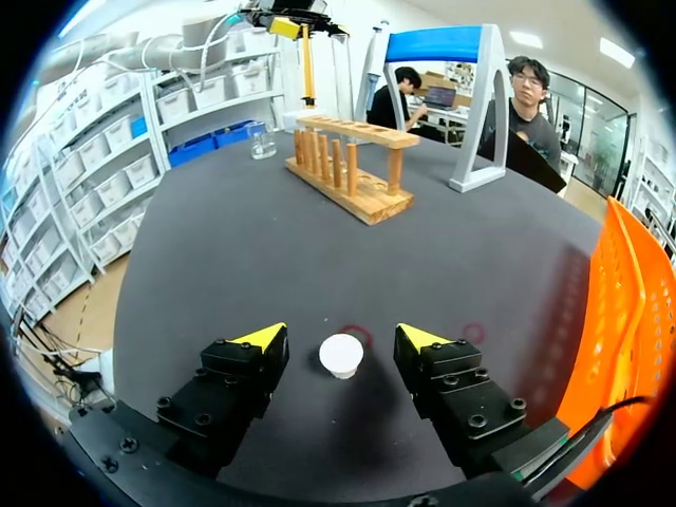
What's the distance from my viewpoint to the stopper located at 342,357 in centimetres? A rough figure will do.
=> Depth: 10 centimetres.
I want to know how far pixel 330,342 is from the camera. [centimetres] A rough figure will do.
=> I'd say 11 centimetres.
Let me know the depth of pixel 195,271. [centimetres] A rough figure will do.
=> 19 centimetres, roughly.
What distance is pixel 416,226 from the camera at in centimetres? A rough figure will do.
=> I'd estimate 22 centimetres.
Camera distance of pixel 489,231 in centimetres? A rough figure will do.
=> Pixel 489,231 sits about 21 centimetres away.
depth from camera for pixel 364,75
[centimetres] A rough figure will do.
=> Maybe 38 centimetres.
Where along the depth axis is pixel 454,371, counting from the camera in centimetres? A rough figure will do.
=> I'd estimate 6 centimetres.
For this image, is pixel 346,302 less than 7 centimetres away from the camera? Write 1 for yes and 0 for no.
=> 0
